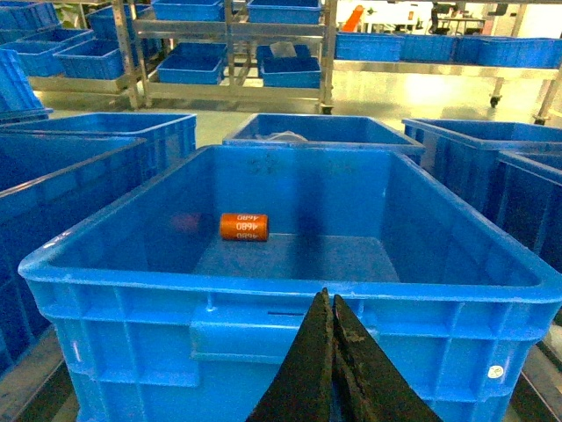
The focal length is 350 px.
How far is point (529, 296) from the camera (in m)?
0.188
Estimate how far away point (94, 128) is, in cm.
103.5
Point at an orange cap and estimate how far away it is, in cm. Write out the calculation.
Location: (243, 225)
Edge pixels: (219, 227), (268, 227)
Size in pixels = 268 - 219 = 49 px
Real size ~ 8.1 cm
Distance from the camera = focal length * real size / size in pixels = 350 * 8.1 / 49 = 57.9 cm
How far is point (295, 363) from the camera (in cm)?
7.2
